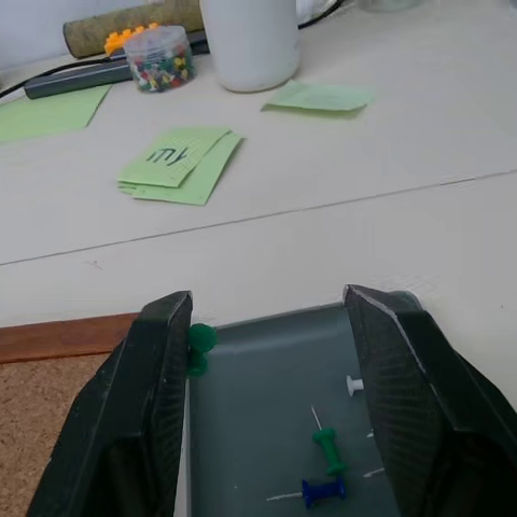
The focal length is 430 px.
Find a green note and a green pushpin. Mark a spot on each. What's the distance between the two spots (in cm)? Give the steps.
Green note: at (327, 97), depth ≈ 33.5 cm
Green pushpin: at (323, 436), depth ≈ 14.3 cm
Offset in the image plane ≈ 19.5 cm
Depth offset = 33.5 − 14.3 = 19.2 cm
Total distance = √(offset in the image plane² + depth offset²) = √(19.5² + 19.2²) = 27.4 cm
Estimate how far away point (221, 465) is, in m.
0.144
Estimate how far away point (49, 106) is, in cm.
44.7
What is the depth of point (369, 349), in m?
0.087
